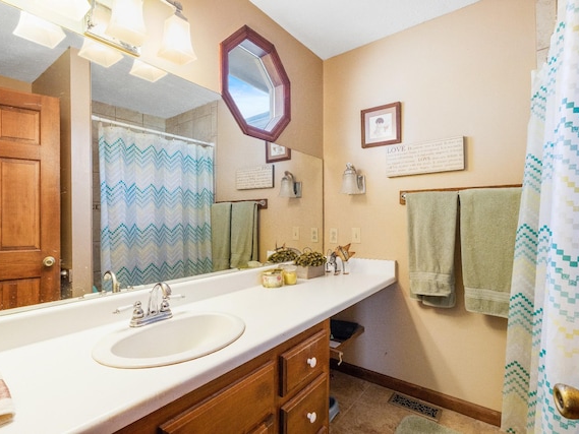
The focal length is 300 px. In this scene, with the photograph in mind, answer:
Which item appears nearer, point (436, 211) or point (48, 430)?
point (48, 430)

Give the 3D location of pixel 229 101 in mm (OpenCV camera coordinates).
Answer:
(-313, -601, 1543)

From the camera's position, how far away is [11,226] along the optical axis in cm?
86

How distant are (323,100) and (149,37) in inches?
51.5

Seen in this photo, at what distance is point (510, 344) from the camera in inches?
50.3

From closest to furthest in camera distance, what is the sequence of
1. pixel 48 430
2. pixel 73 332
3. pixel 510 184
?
pixel 48 430 < pixel 73 332 < pixel 510 184

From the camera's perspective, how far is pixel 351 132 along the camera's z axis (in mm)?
2094

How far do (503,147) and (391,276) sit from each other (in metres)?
0.92

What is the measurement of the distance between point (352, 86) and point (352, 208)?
0.85 metres

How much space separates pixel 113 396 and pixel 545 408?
91 cm

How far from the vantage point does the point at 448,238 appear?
5.45ft

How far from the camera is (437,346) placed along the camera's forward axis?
1.80 m

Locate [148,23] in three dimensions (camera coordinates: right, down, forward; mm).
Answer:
(-578, -788, 1202)

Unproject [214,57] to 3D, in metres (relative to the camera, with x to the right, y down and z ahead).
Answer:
(-0.38, -0.80, 1.48)

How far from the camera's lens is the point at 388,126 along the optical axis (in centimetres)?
192

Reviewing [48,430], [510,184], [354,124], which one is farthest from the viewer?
[354,124]

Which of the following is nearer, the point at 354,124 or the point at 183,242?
the point at 183,242

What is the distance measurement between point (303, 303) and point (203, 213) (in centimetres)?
64

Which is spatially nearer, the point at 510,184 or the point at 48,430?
the point at 48,430

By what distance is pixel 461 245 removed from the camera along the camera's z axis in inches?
64.1

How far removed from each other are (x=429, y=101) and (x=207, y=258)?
1.56m

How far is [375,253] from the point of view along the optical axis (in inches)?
78.2

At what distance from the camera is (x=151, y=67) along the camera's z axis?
3.99 ft
